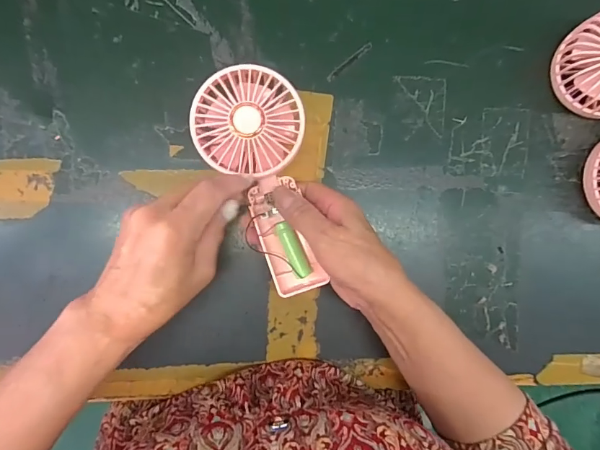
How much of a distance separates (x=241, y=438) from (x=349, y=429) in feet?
0.228

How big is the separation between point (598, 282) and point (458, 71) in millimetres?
245

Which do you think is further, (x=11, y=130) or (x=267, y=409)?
(x=11, y=130)

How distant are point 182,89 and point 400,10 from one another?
20.5 centimetres

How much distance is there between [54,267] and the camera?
35.4cm

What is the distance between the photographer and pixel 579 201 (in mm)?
385

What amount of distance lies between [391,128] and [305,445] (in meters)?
0.263

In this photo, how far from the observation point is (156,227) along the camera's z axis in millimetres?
249

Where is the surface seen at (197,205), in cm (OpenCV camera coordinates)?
(-6.5, -1.2, 25.8)

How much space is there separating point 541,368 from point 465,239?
14.5 centimetres

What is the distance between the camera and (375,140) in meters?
0.367

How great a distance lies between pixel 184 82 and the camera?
1.157ft

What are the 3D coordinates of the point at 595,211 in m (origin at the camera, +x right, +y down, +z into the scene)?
(0.272, -0.012, 0.377)

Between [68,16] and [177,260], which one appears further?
[68,16]

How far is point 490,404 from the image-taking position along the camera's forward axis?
301mm

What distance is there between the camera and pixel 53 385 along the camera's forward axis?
24.7 centimetres

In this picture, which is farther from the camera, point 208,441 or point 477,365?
point 477,365

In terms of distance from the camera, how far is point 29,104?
0.342m

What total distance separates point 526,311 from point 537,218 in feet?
0.289

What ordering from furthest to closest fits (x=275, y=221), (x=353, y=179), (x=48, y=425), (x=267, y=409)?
(x=353, y=179) > (x=275, y=221) > (x=267, y=409) > (x=48, y=425)

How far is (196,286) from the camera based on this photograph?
11.01 inches

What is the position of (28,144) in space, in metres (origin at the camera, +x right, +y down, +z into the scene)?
(-0.229, -0.068, 0.344)

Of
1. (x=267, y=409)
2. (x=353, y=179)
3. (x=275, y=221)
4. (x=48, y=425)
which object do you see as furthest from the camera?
(x=353, y=179)
